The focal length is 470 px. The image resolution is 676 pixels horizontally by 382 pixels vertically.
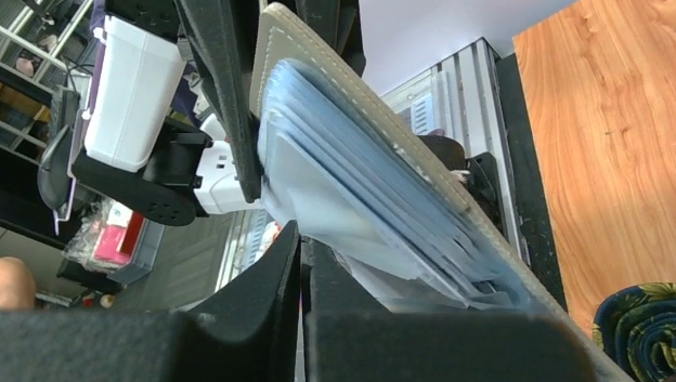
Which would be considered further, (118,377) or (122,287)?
(122,287)

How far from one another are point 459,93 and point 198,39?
56.1cm

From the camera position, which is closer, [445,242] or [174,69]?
[445,242]

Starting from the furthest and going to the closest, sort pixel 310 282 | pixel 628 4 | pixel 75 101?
1. pixel 75 101
2. pixel 628 4
3. pixel 310 282

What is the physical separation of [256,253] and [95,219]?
3149mm

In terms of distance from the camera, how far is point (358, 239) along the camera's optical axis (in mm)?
134

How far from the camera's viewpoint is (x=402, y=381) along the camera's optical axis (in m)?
0.032

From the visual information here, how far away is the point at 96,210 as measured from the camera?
361.7cm

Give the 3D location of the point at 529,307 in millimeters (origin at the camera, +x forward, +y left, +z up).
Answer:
(121, -48, -30)

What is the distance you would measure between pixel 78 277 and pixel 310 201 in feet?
13.895

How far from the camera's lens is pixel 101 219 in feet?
11.156

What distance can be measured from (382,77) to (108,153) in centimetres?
46.5

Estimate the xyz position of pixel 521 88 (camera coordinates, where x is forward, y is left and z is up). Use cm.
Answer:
(60.0, -23.6, 13.3)

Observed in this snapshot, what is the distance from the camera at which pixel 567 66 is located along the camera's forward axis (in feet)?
1.784

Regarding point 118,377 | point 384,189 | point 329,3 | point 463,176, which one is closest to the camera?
point 118,377

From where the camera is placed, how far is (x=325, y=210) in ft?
0.435

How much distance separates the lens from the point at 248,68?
0.467ft

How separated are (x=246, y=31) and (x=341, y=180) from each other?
63mm

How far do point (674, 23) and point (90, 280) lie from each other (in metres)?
4.152

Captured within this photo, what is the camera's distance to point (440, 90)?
2.254ft

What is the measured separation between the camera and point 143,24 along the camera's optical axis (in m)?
0.285

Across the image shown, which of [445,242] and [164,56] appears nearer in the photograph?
[445,242]

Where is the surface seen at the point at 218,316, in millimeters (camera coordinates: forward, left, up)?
(76, 19, -20)
